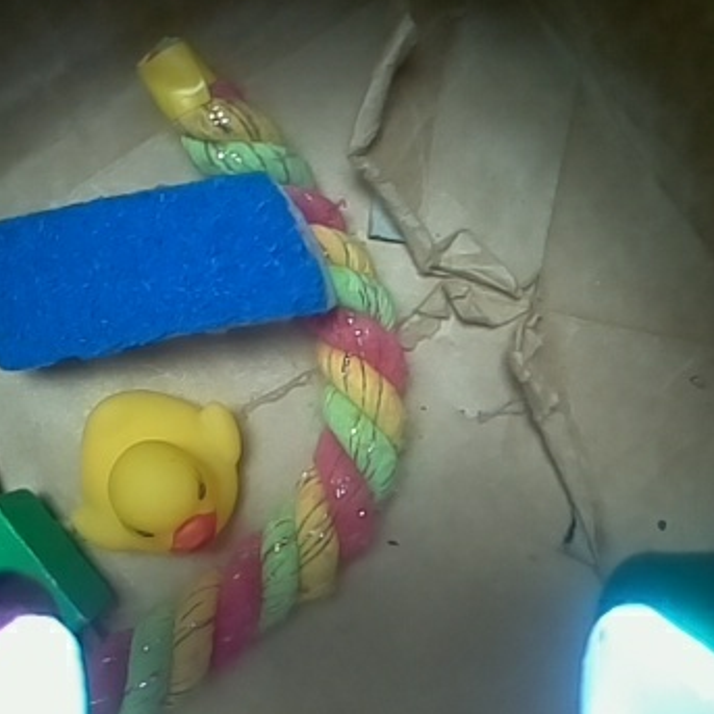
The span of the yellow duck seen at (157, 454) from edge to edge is 3.1 cm.
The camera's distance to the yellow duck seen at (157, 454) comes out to 12.6 cm.
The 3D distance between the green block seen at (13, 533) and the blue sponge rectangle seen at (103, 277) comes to 5.1 cm.
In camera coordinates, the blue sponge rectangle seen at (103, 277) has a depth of 12.4 cm.
